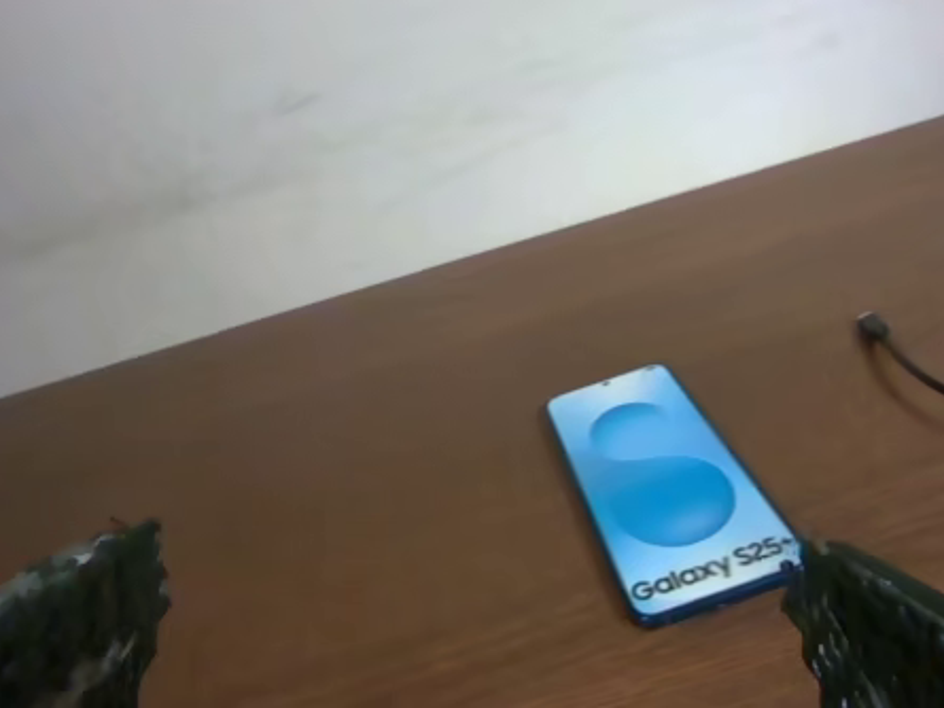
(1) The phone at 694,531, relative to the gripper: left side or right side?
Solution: right
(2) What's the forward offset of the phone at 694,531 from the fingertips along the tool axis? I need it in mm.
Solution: 160
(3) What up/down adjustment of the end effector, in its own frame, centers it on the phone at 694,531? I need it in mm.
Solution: down: 140
